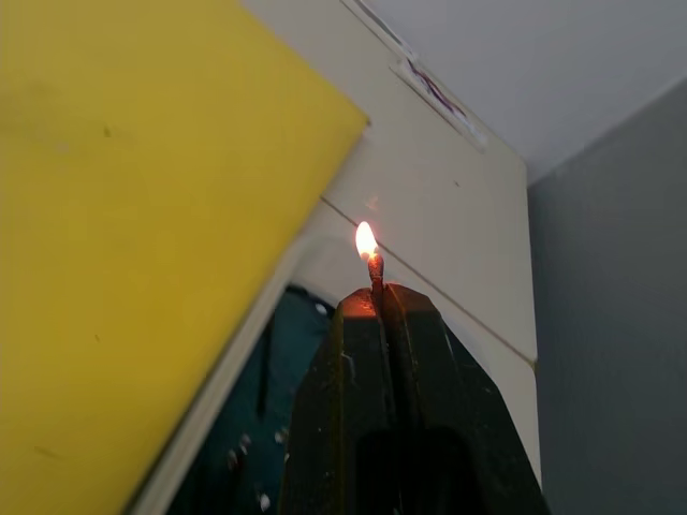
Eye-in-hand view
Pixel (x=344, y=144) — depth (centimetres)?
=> 40
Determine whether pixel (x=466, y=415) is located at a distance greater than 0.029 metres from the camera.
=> Yep
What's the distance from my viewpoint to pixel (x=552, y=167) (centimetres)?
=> 69
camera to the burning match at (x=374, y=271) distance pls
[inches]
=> 4
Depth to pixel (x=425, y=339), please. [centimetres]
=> 7
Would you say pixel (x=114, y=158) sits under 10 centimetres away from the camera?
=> Nope
